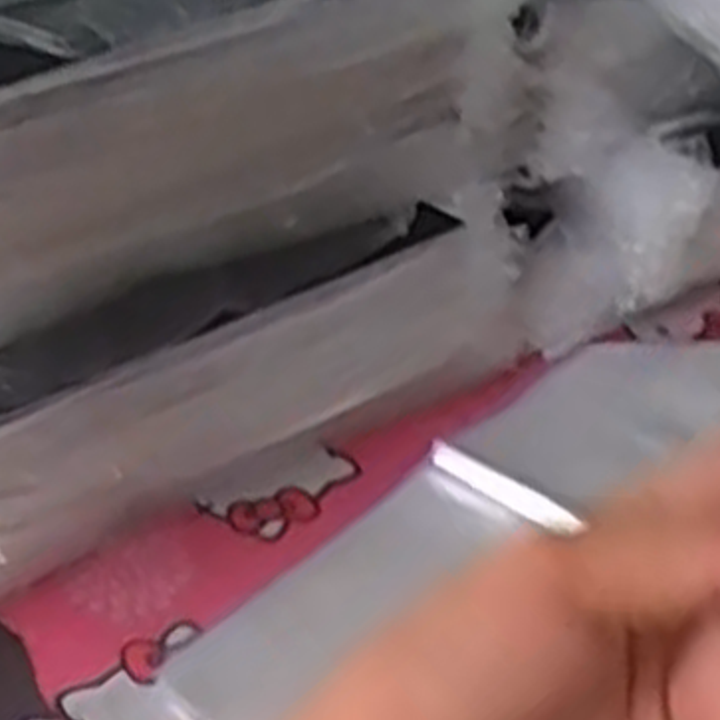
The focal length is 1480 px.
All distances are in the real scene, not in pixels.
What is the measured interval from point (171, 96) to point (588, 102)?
27.3 cm

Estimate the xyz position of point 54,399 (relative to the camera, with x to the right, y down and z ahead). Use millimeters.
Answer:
(-118, 15, 567)

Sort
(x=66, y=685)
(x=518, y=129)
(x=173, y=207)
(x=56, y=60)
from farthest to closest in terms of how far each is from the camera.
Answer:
1. (x=518, y=129)
2. (x=66, y=685)
3. (x=173, y=207)
4. (x=56, y=60)

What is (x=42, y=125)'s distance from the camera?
504 mm

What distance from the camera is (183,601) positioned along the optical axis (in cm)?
66.9

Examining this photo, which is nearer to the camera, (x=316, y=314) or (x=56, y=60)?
(x=56, y=60)

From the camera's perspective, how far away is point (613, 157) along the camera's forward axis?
76.5 cm

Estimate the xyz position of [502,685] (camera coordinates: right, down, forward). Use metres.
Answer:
(0.027, 0.061, 0.277)

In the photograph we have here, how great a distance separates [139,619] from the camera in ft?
2.163

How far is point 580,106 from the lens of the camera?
741mm

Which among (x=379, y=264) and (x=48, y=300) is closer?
(x=48, y=300)

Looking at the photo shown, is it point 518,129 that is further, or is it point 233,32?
point 518,129

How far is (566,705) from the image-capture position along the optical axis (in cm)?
28.2

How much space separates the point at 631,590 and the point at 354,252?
0.390m

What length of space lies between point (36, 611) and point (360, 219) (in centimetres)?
22.7

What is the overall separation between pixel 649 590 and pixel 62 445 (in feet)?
1.148

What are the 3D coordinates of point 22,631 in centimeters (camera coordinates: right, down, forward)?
(-14.8, 11.9, 63.8)

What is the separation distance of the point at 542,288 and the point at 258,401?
0.221m

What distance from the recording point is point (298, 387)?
65.2cm

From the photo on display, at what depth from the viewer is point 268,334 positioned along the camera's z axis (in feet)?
2.061

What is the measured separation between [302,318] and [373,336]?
0.143 ft

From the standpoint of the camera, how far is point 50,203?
0.514 meters

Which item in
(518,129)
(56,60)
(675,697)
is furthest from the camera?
(518,129)
